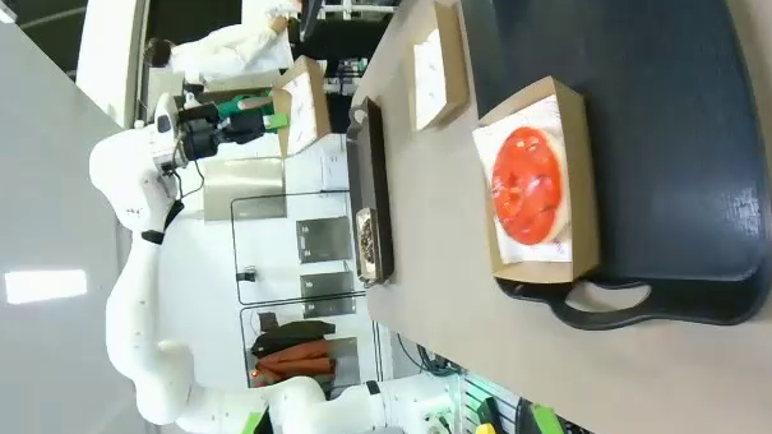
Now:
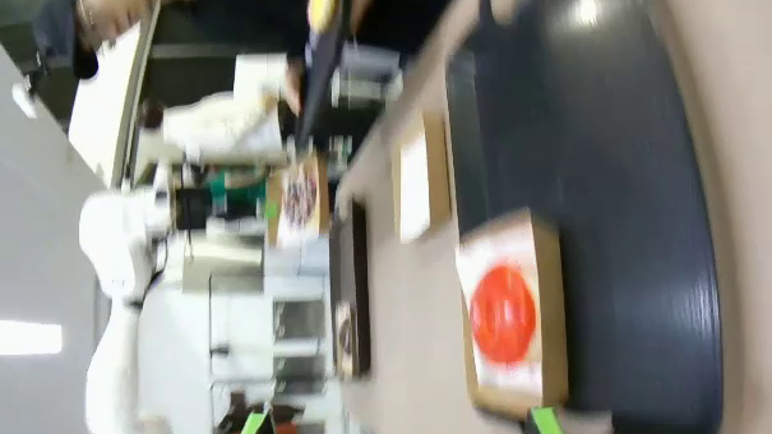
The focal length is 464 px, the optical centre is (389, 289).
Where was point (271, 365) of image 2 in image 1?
[299, 286]
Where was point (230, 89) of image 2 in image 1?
[238, 22]
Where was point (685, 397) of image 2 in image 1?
[728, 257]
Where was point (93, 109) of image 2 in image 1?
[100, 52]
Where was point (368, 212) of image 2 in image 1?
[384, 111]
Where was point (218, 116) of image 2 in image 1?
[226, 42]
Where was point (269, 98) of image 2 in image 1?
[279, 19]
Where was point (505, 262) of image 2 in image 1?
[527, 130]
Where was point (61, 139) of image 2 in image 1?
[68, 84]
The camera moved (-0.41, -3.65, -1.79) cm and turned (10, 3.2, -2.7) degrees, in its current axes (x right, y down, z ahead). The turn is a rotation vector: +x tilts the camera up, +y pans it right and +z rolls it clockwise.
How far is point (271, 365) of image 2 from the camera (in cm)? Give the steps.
Match in image 1: (299, 286)
Lens distortion: small
Without the rotation = (299, 286) rotated by (-10, -3.2, 2.7) degrees = (269, 363)
Parallax in x = 269 - 271 = -2 px, too small to triangulate
Depth by eye ≈ 405.9 cm
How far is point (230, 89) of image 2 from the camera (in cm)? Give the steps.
Match in image 1: (238, 22)
Lens distortion: too large to triangulate
Depth by eye ≈ 414.8 cm
